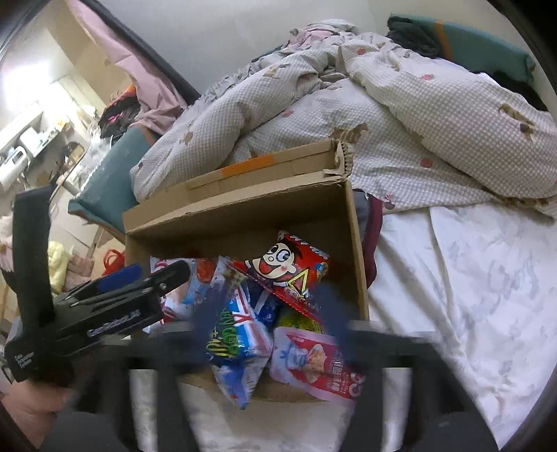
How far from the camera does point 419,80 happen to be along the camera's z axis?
0.681 ft

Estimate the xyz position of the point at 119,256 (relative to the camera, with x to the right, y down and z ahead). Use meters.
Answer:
(-0.757, 0.126, 0.886)

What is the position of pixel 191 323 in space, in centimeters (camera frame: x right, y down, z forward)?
(-3.2, 3.9, 7.9)

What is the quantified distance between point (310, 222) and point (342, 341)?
20.0 centimetres

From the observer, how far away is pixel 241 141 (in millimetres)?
449

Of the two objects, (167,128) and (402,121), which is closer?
(402,121)

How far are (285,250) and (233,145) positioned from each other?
33.0 cm

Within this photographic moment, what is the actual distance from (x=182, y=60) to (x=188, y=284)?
4.916 feet

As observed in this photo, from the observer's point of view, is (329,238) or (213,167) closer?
(329,238)

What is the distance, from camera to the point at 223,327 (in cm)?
16.6

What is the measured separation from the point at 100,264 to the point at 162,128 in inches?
67.52

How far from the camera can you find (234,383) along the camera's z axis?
14.4cm

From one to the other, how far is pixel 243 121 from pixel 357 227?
1.176 feet

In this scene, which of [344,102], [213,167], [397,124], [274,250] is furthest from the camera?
[213,167]

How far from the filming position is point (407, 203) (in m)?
0.256

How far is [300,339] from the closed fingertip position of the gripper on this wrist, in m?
0.085

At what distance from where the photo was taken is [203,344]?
7.5 cm

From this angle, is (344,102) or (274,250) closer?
(274,250)

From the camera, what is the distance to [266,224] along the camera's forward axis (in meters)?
0.263

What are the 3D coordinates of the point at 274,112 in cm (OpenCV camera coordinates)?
(0.9, -25.9, 41.7)

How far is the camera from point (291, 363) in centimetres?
17.3

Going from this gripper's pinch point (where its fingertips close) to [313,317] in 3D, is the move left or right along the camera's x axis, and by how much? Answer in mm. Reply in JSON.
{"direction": "right", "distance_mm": 37}

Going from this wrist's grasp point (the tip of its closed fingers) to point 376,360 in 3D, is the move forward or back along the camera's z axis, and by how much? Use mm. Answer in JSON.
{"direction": "back", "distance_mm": 74}

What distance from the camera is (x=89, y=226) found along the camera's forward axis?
1970mm

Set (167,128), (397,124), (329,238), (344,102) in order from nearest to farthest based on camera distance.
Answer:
(329,238) < (397,124) < (344,102) < (167,128)

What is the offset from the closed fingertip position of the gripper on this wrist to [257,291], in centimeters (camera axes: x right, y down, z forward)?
(-1.4, 2.6, 9.0)
